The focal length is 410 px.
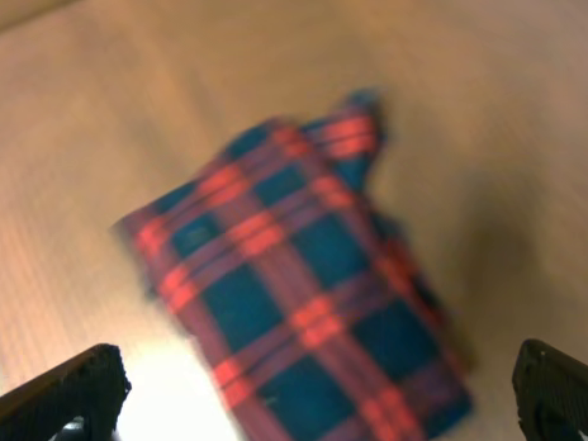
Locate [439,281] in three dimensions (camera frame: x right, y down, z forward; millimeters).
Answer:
(129, 55, 360)

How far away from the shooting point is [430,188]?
0.384 meters

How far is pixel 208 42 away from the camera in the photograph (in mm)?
432

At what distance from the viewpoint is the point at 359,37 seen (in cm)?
43.1

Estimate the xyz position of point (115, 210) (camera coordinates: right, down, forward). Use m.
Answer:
(-0.163, -0.009, 0.383)

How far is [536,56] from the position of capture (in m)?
0.423

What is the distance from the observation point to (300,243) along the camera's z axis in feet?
1.030

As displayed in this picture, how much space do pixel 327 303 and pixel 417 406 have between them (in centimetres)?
9.6

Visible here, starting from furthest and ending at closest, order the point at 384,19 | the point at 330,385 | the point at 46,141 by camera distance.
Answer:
the point at 384,19 → the point at 46,141 → the point at 330,385

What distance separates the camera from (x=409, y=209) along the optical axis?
14.92 inches

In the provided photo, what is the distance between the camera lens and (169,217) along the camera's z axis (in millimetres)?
337

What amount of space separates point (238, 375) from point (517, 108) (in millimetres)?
365

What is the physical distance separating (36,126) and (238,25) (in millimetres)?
226

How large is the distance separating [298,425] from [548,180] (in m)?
0.317

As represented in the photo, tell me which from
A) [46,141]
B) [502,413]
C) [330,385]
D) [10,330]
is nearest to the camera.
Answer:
[330,385]

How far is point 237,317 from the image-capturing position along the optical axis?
11.77 inches

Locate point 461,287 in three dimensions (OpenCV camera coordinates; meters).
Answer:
(0.149, 0.059, 0.358)

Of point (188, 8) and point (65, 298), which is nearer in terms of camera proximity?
point (65, 298)

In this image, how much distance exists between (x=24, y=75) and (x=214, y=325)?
13.18 inches

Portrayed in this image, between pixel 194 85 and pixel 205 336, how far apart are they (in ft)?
0.828

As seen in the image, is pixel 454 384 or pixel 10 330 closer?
pixel 454 384

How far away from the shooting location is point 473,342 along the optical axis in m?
0.345

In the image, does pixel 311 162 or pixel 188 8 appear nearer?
pixel 311 162
